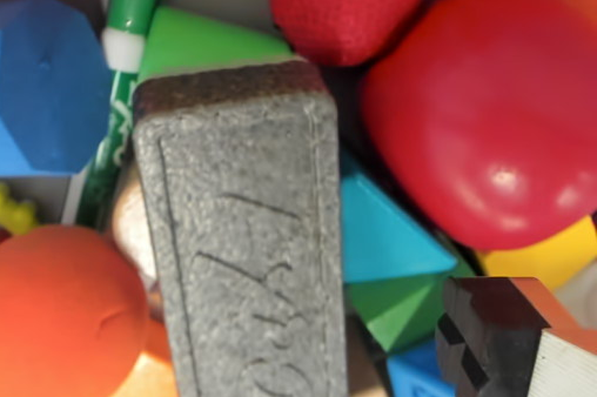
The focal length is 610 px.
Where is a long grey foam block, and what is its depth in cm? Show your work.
Position in the image: (237, 145)
Edge pixels: (155, 243), (340, 235)
Size in pixels = sqrt((340 - 155)^2 + (243 - 235)^2) = 185 px
Real size: about 4.8 cm
Depth = focal length * real size / size in pixels = 610 * 4.8 / 185 = 15.8 cm
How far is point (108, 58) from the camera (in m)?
0.200
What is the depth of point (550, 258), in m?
0.204
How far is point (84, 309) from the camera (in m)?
0.170
